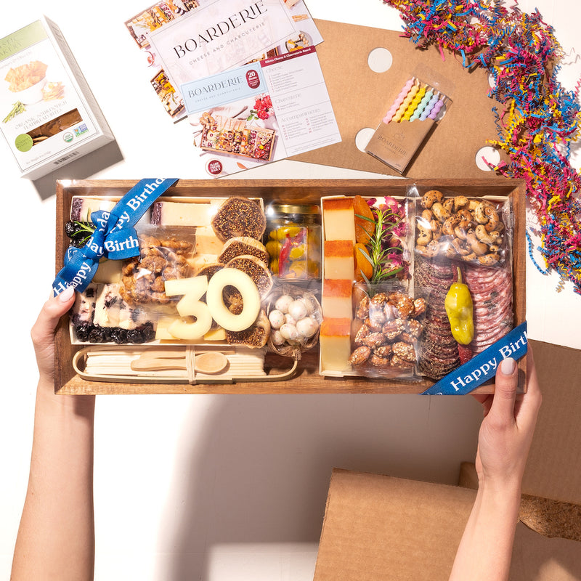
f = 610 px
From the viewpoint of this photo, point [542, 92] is seven hundred forty-six millimetres away.
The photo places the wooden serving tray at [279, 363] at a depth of six hundred five millimetres.
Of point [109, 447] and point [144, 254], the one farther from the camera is point [109, 447].
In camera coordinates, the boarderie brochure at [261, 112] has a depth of seven hundred fifty-seven millimetres.
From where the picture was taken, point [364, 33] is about seven hundred fifty-four millimetres away.
